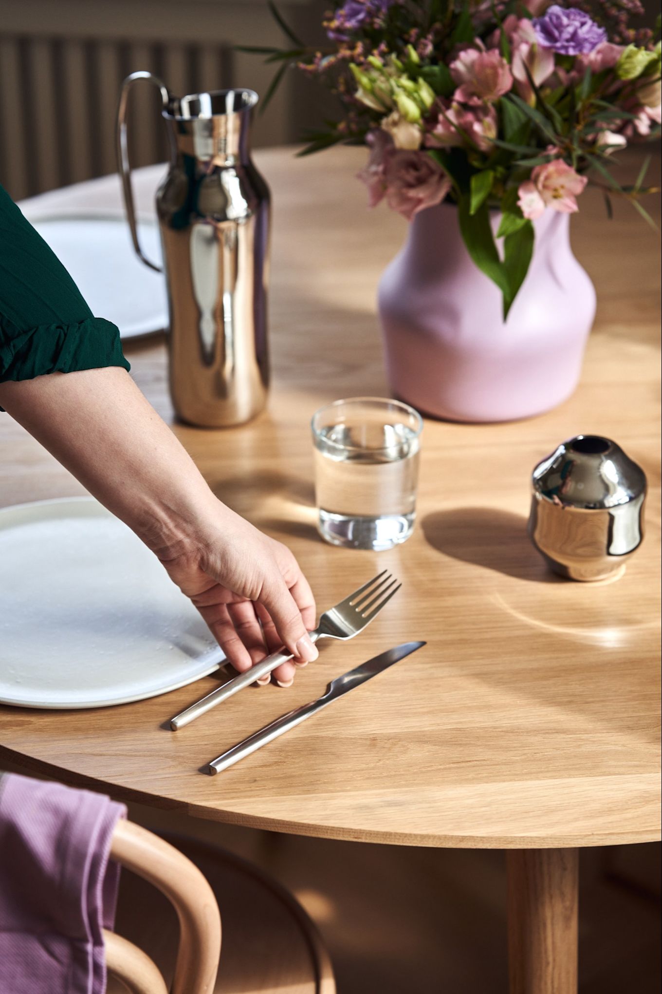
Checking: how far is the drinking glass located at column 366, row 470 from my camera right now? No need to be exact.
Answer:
114 centimetres.
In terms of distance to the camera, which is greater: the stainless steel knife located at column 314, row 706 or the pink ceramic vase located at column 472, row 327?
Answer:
The pink ceramic vase.
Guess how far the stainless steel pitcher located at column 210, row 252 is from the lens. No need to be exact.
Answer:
122 centimetres.
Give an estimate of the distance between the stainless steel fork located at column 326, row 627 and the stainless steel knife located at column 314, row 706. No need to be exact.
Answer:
8 centimetres.
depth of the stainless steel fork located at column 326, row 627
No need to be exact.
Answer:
107 centimetres.
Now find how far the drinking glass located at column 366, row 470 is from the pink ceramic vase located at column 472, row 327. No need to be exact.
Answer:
18 centimetres.
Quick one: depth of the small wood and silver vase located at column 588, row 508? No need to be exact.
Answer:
109 centimetres.
